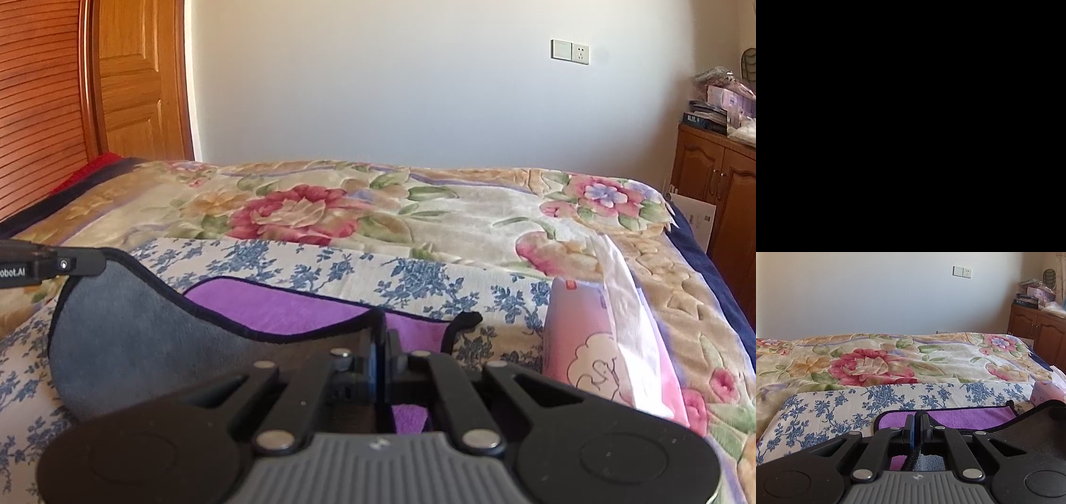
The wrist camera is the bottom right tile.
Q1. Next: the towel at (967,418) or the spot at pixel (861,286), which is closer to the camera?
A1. towel at (967,418)

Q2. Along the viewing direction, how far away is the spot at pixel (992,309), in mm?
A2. 1526

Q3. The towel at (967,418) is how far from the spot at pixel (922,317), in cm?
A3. 130.4

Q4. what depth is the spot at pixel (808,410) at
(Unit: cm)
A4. 31.9

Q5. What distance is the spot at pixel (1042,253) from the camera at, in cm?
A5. 126.1

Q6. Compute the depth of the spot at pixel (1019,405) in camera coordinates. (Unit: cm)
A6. 37.2

